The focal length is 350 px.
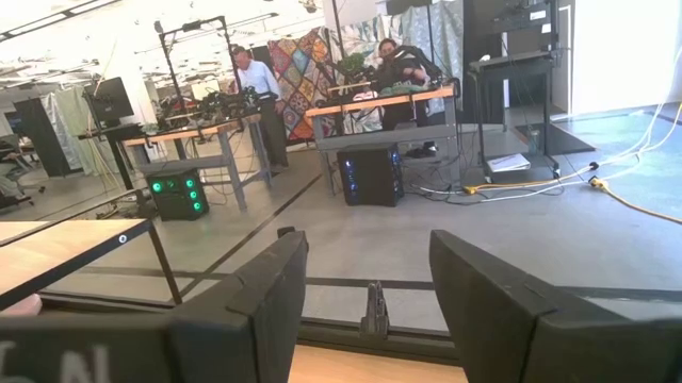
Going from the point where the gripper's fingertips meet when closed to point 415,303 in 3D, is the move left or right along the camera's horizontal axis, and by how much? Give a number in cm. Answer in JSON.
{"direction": "right", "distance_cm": 36.2}

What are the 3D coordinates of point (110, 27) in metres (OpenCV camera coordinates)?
(-2.221, -1.575, 3.332)

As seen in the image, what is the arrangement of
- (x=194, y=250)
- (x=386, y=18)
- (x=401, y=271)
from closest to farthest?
(x=401, y=271), (x=194, y=250), (x=386, y=18)

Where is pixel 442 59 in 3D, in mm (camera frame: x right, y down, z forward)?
(942, -1192, 3155)

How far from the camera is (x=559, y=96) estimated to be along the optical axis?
13.211 ft

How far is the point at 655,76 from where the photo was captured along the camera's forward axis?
3.650 metres

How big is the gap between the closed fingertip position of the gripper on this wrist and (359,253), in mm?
2177

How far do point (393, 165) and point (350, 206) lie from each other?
531mm

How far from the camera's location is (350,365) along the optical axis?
319 mm

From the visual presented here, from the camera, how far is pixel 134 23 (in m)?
3.343

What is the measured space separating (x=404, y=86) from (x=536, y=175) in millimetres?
1274

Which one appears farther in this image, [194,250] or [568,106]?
[568,106]

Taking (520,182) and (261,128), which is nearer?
(520,182)

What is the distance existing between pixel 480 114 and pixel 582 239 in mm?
1426

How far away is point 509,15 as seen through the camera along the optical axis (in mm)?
2567

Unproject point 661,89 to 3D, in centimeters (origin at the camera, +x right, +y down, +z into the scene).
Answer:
(343.2, -106.2, 367.5)

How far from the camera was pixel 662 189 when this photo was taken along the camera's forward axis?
2.245 metres

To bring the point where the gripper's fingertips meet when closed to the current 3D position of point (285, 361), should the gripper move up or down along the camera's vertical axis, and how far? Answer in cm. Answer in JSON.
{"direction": "down", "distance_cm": 2.1}

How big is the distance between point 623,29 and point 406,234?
133.39 inches

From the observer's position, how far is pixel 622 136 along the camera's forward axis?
3295mm

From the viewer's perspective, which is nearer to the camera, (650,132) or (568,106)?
(650,132)

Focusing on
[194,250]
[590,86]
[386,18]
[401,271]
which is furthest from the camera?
[590,86]

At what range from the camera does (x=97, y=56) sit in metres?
3.399

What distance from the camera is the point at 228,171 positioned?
11.060 ft

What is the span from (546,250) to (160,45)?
12.257 feet

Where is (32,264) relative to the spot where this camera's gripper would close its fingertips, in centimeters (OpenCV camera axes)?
(-27.7, 4.7, 19.0)
